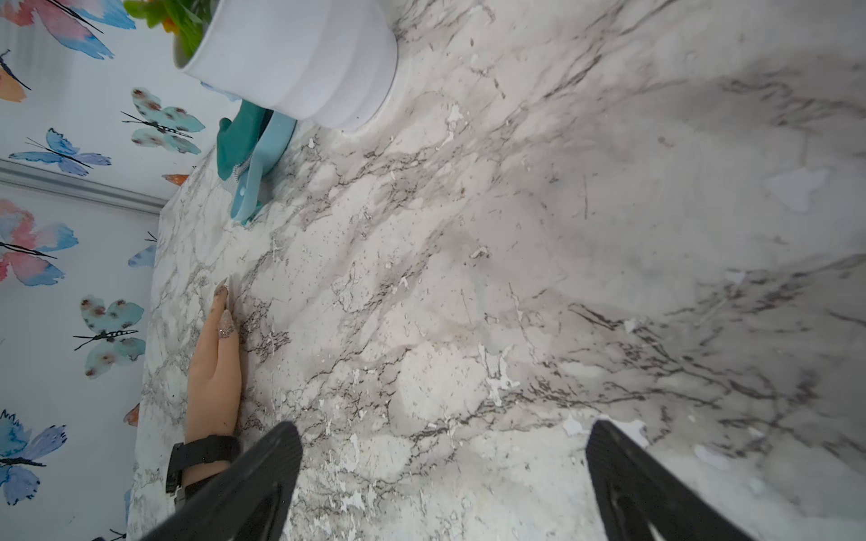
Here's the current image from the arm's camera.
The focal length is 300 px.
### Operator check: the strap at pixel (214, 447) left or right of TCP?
left

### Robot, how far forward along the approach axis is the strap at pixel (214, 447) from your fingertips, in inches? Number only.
4.9

